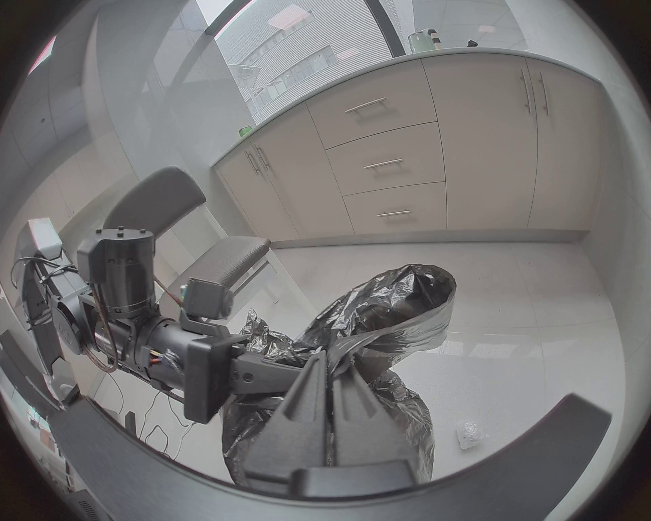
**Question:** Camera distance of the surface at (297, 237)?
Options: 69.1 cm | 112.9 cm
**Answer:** 112.9 cm

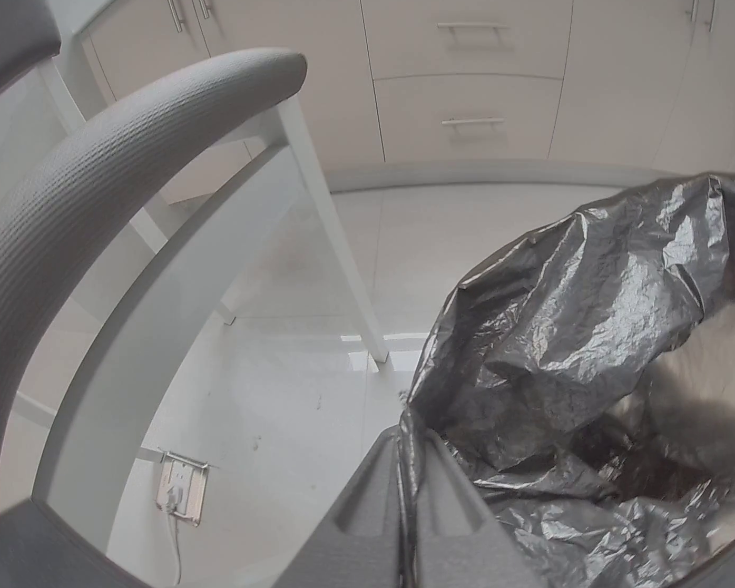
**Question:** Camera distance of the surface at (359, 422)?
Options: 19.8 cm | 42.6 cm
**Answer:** 42.6 cm

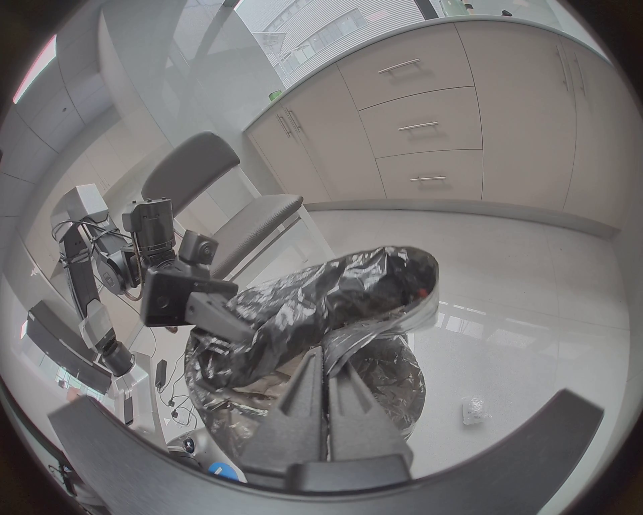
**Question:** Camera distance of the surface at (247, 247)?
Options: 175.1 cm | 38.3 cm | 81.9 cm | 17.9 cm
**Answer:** 38.3 cm

